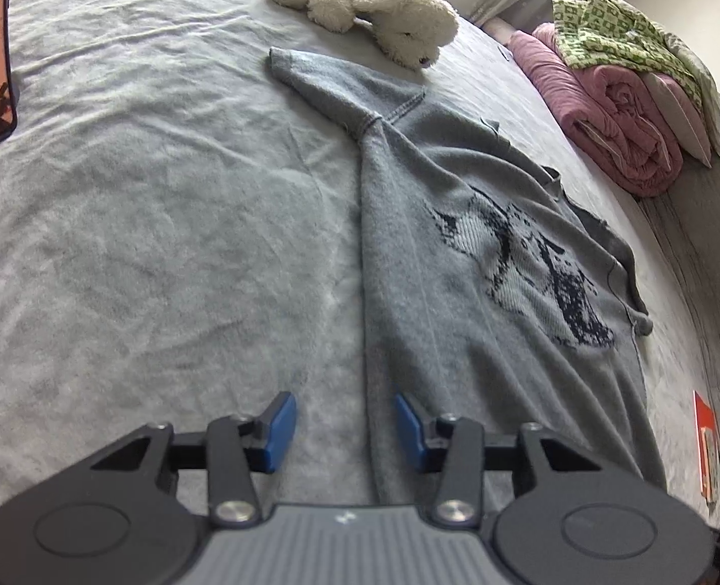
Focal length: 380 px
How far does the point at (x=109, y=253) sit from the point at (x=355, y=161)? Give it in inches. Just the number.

7.5

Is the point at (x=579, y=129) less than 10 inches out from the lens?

nope

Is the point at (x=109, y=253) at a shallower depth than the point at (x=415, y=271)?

yep

